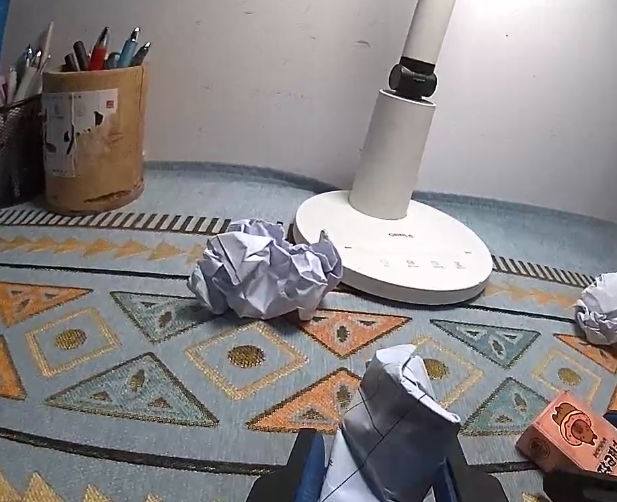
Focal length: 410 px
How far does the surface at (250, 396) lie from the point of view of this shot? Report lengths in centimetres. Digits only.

18.0

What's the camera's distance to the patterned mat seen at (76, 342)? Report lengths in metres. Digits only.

0.193

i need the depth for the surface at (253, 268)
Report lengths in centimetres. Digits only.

20.8

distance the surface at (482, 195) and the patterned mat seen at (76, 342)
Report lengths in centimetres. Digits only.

38.7

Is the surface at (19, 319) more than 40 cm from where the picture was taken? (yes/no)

no

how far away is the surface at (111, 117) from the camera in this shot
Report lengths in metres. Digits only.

0.288

